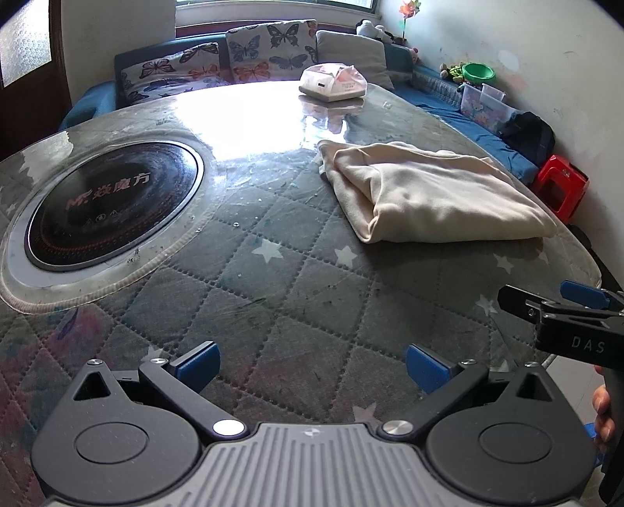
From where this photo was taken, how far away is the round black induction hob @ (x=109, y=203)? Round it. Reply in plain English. The round black induction hob @ (x=109, y=203) lies at roughly 25 cm from the camera.
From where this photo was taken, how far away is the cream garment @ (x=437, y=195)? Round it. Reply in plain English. The cream garment @ (x=437, y=195) lies at roughly 25 cm from the camera.
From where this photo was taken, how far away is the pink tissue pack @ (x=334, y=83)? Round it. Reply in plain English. The pink tissue pack @ (x=334, y=83) lies at roughly 45 cm from the camera.
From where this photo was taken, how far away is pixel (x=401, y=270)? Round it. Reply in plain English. Pixel (x=401, y=270) lies at roughly 22 cm from the camera.
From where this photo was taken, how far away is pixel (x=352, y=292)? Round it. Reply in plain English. Pixel (x=352, y=292) lies at roughly 20 cm from the camera.
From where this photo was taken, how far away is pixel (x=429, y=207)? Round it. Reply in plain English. Pixel (x=429, y=207) lies at roughly 23 cm from the camera.
